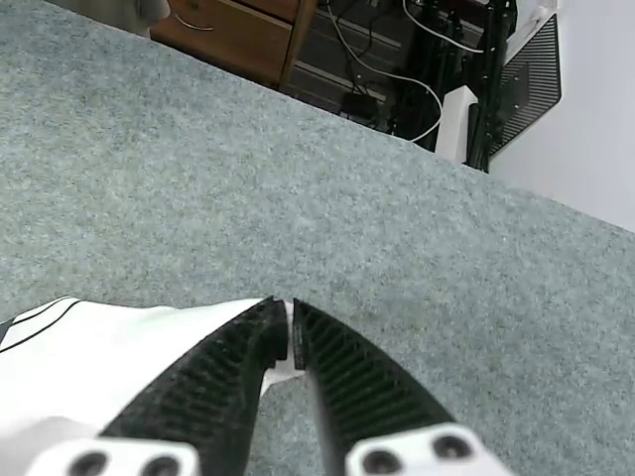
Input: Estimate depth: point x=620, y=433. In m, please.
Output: 0.331
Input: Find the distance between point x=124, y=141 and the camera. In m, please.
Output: 0.338
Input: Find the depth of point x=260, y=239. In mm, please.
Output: 330
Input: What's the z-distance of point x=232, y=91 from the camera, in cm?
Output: 37.0
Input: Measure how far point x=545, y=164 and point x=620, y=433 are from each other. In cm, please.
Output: 54.3
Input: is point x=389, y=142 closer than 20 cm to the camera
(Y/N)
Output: N
